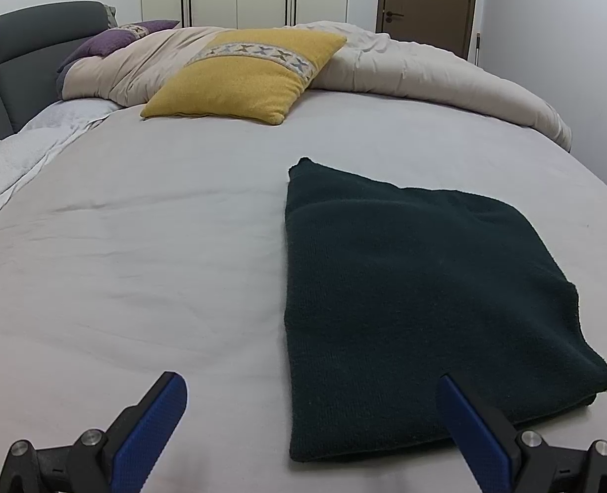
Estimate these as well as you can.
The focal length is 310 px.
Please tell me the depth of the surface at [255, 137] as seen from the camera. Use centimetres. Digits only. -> 46.6
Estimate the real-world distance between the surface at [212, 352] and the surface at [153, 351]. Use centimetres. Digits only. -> 4.2
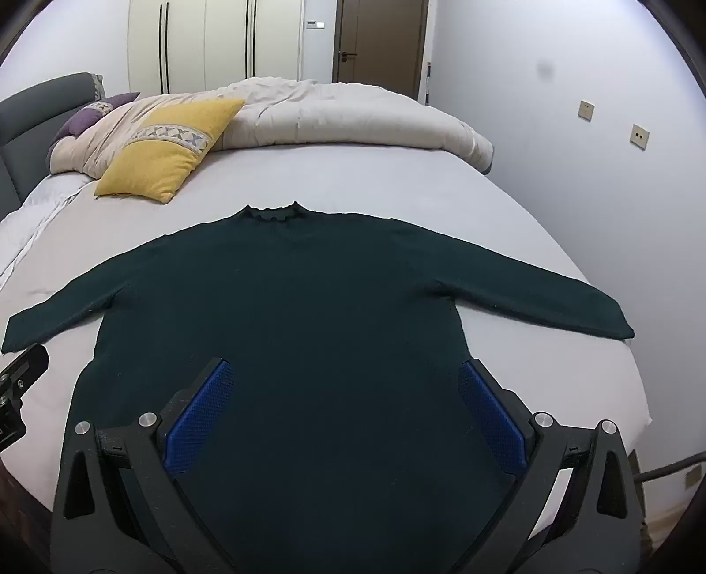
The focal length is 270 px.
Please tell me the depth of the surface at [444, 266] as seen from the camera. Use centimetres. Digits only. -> 37.0
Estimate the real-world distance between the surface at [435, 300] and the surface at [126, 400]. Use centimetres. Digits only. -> 37.5
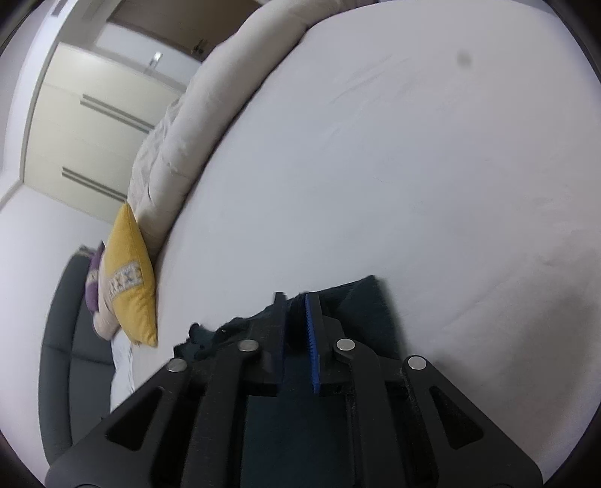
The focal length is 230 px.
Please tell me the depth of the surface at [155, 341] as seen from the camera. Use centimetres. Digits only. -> 44.0
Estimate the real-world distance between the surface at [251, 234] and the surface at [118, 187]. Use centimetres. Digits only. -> 220.0
